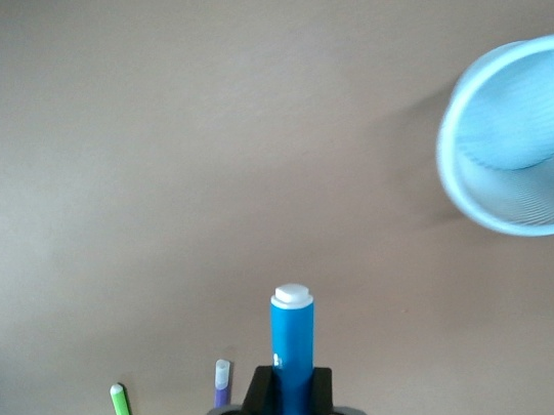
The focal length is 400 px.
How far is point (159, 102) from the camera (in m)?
0.331
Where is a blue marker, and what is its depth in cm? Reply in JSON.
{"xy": [293, 309], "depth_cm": 14.3}
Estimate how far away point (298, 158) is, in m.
0.319
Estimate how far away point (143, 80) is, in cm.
32.5
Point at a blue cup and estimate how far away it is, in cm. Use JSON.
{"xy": [543, 133], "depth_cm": 26.0}
